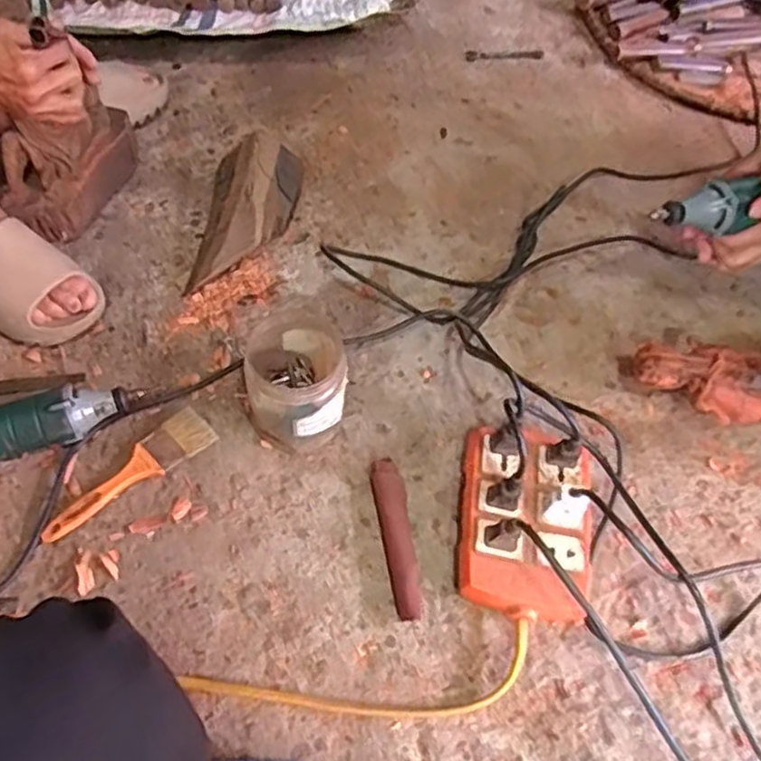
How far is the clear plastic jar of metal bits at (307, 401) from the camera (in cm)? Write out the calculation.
Edge pixels: (295, 308), (295, 452)
True size across the view ≈ 14.0 cm
Apparent size = 452 - 308 = 144 px
Focal length ≈ 710 px
Depth = focal length × true size / apparent size = 710 × 14.0 / 144 = 69.0 cm
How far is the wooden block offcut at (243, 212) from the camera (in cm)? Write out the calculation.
Edge pixels: (255, 131), (215, 279)
True size across the view ≈ 18.2 cm
Apparent size = √((255 - 215)² + (279 - 131)²) = 153 px
Depth = focal length × true size / apparent size = 710 × 18.2 / 153 = 84.5 cm
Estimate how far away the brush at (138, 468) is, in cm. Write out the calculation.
Edge pixels: (40, 536), (214, 429)
True size across the view ≈ 19.5 cm
Apparent size = √((214 - 40)² + (536 - 429)²) = 204 px
Depth = focal length × true size / apparent size = 710 × 19.5 / 204 = 67.9 cm
